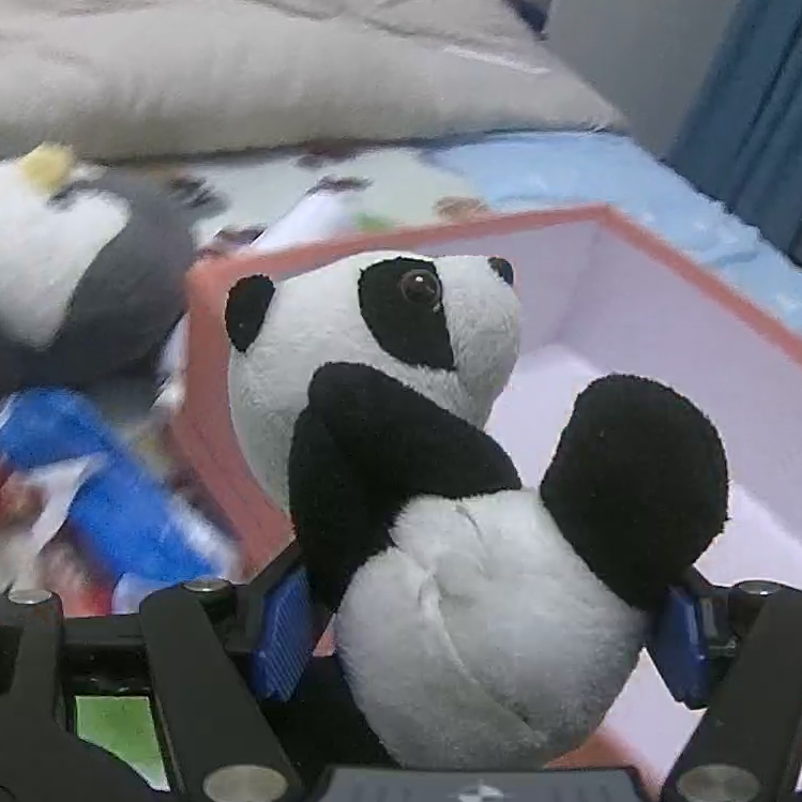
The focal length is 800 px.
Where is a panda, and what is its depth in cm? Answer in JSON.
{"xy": [495, 609], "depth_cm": 11.0}
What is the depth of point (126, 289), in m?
0.383
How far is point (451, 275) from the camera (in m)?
0.149
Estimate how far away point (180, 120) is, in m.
0.630
